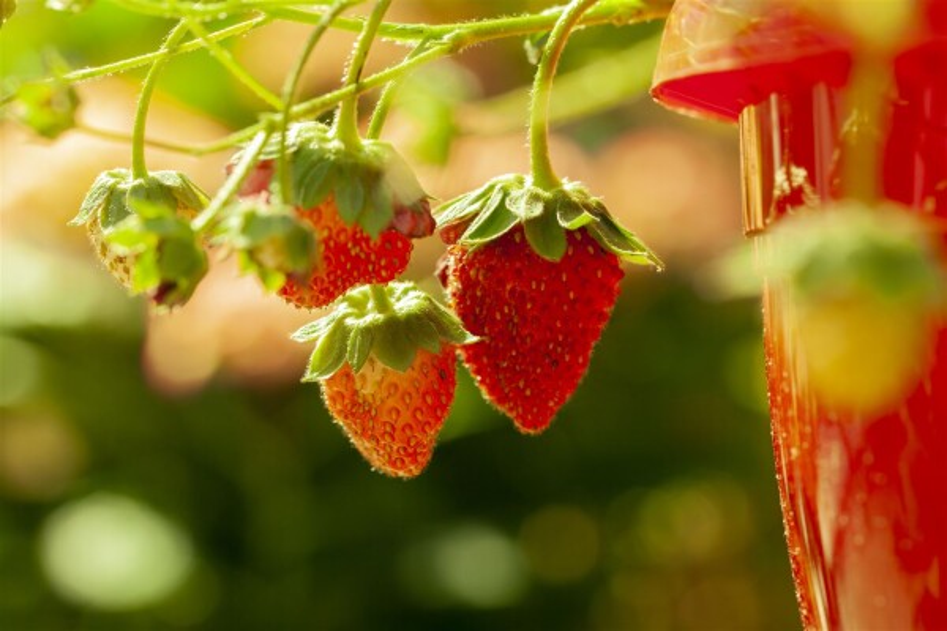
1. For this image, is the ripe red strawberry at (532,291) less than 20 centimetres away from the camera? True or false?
False
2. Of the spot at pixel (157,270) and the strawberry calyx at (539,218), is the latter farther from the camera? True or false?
True
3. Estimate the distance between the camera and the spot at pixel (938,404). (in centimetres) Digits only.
30.3
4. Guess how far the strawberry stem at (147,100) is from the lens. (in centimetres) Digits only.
31.8
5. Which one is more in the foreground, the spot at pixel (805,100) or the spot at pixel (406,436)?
spot at pixel (805,100)
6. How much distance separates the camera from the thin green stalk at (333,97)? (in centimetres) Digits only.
29.3
